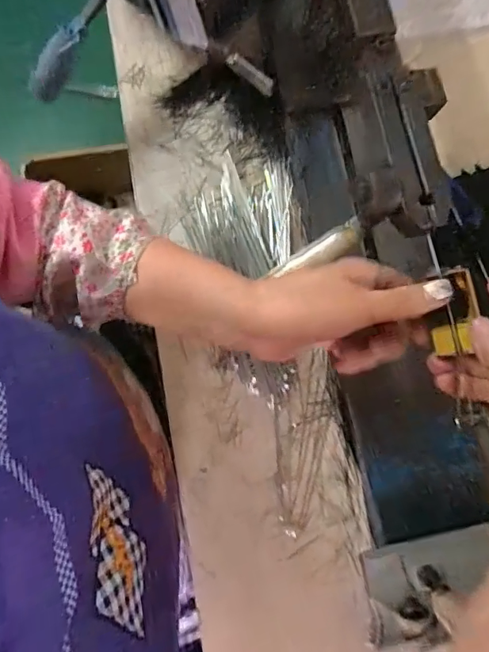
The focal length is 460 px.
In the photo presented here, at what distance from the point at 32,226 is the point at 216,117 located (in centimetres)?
24.5

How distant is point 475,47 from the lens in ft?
1.500

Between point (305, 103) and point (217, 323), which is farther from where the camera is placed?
point (305, 103)

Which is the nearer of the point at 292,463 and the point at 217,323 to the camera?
the point at 217,323

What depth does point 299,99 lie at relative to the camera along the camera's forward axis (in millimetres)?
433

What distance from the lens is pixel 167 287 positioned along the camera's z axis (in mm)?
297

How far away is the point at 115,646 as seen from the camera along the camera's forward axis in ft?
0.750

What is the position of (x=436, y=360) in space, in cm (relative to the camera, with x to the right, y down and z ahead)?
(12.0, 1.9, 29.6)

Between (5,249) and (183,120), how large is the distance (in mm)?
247

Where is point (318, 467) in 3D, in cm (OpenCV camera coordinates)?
(6.6, 12.3, 43.9)

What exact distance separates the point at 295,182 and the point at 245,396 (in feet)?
0.703

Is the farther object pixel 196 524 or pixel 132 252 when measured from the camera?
pixel 196 524

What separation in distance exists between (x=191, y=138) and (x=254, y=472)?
0.331 m

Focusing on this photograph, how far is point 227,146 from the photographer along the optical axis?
1.494ft

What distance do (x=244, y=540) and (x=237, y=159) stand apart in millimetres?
359

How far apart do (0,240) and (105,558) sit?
0.197m

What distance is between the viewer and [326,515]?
43.7 centimetres

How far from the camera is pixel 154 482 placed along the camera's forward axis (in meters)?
0.318

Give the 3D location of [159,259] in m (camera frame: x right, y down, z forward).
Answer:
(-0.058, -0.047, 0.307)

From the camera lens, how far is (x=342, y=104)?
419mm

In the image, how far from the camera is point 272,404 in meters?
0.439
